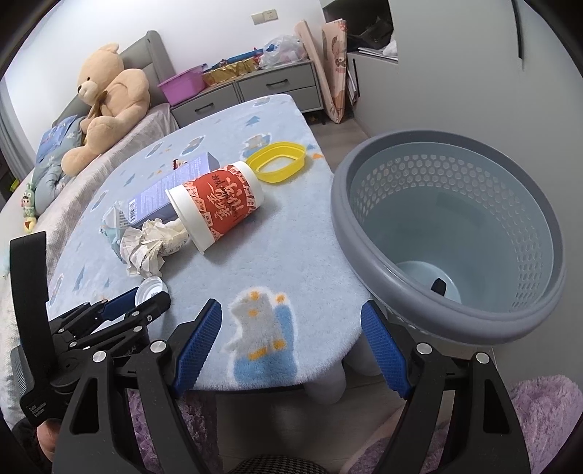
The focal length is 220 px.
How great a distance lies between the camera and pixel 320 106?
1219 mm

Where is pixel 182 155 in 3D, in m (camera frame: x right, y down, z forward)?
(-0.237, -0.193, 0.417)

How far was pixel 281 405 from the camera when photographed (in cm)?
48.3

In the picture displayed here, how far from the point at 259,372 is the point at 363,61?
48.02 inches

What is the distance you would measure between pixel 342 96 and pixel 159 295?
1.437 meters

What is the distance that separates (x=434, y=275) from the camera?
14.15 inches

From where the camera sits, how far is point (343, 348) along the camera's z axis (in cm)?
13.4

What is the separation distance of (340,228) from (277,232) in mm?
65

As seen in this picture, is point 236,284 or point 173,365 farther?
point 236,284

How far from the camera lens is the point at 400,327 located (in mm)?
85

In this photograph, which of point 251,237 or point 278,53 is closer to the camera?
point 251,237

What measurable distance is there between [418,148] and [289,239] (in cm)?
21.5

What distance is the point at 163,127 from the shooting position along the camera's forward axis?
102.2 centimetres

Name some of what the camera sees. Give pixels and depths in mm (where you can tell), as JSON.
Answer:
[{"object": "grey perforated basket", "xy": [452, 328], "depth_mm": 98}, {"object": "yellow oval ring", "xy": [279, 160]}]

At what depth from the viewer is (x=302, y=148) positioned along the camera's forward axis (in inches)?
10.36

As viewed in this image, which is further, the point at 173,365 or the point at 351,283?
the point at 351,283

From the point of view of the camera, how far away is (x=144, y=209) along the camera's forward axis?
24.7cm

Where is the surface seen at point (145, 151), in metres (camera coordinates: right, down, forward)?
(-0.483, -0.304, 0.576)
